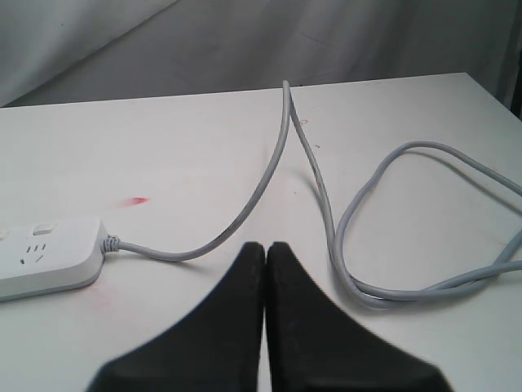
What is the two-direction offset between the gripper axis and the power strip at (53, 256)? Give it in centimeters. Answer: Move the gripper 17.2 cm left and 10.6 cm down.
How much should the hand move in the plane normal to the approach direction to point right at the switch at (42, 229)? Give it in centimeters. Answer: The in-plane displacement from the gripper axis to the switch at (42, 229) amounts to 19.7 cm left and 9.8 cm down.
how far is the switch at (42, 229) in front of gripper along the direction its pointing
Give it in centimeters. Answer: Still 23.2 cm.
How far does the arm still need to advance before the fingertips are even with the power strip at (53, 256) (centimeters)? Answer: 19.7 cm forward.
